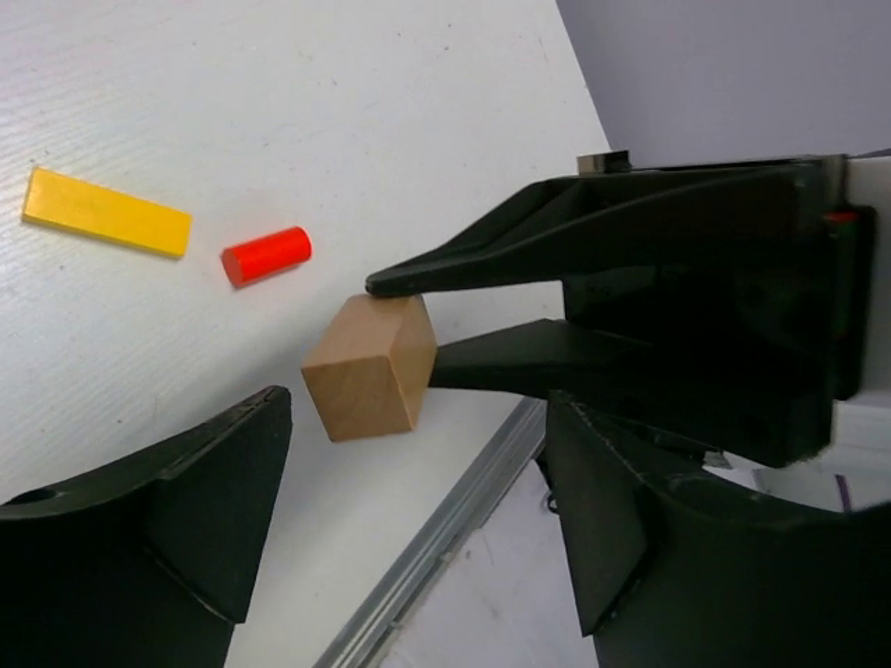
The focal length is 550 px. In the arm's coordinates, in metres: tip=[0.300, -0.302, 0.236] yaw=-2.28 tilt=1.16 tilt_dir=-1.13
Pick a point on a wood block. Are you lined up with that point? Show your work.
Wood block: pixel (366, 375)
Where the gripper would land if it went straight down: (412, 400)
Offset right in the picture ≈ -0.016 m
Offset up in the picture ≈ 0.006 m
Picture right, in the arm's axes = (cos(yaw), sin(yaw)) = (cos(-2.28), sin(-2.28)) = (-0.651, -0.759)
Picture up, in the arm's axes = (-sin(yaw), cos(yaw)) = (0.759, -0.651)
Move = offset right × picture right + offset up × picture up = -0.016 × (-0.651, -0.759) + 0.006 × (0.759, -0.651) = (0.015, 0.008) m
Goal = tip + move = (0.300, -0.302) + (0.015, 0.008) = (0.315, -0.294) m
Length of the move = √(0.015² + 0.008²) = 0.017 m
Lined up (within 0.02 m)? 0.017 < 0.02, so yes
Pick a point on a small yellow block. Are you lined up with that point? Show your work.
Small yellow block: pixel (63, 202)
Where the gripper would land if it went straight down: (412, 400)
Offset right in the picture ≈ -0.058 m
Offset up in the picture ≈ 0.097 m
Picture right, in the arm's axes = (cos(yaw), sin(yaw)) = (cos(-2.28), sin(-2.28)) = (-0.651, -0.759)
Picture up, in the arm's axes = (-sin(yaw), cos(yaw)) = (0.759, -0.651)
Move = offset right × picture right + offset up × picture up = -0.058 × (-0.651, -0.759) + 0.097 × (0.759, -0.651) = (0.111, -0.019) m
Goal = tip + move = (0.300, -0.302) + (0.111, -0.019) = (0.411, -0.321) m
Length of the move = √(0.111² + (-0.019)²) = 0.113 m
Lined up (within 0.02 m)? 0.113 ≥ 0.02, so no
